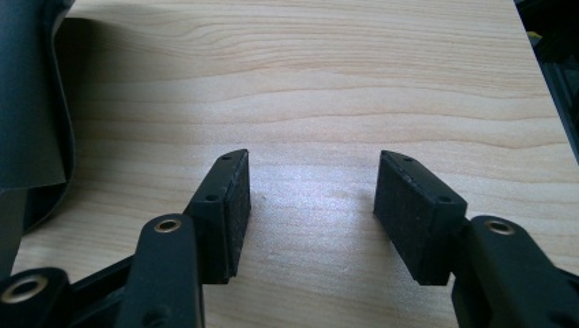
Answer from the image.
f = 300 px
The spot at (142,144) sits 122 mm from the camera.
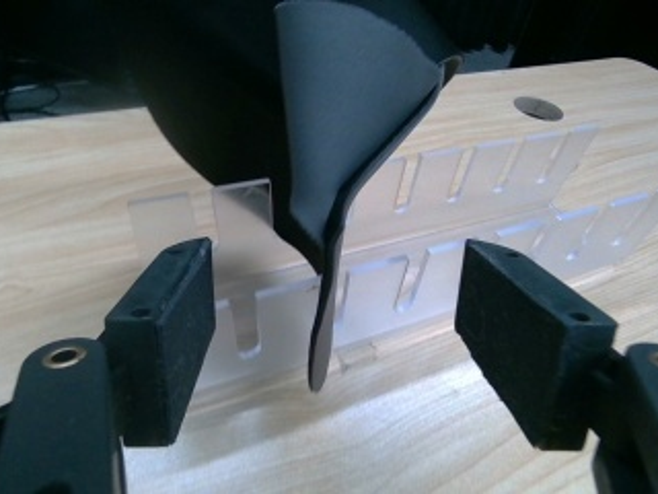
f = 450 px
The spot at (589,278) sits 297 mm from the camera.
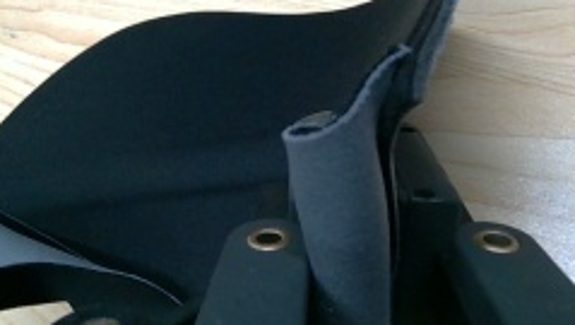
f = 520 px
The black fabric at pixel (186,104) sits 199 mm from the camera.
